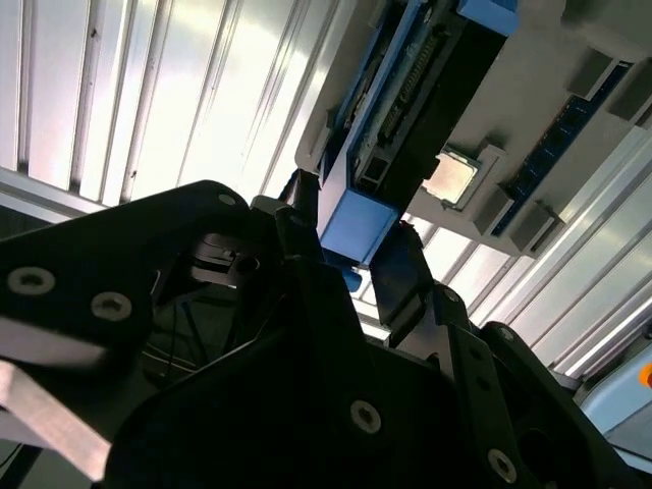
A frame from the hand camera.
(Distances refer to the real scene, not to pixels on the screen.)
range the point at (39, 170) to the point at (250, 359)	33.3 cm.
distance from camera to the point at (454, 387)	8.2 cm.
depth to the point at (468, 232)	32.5 cm.
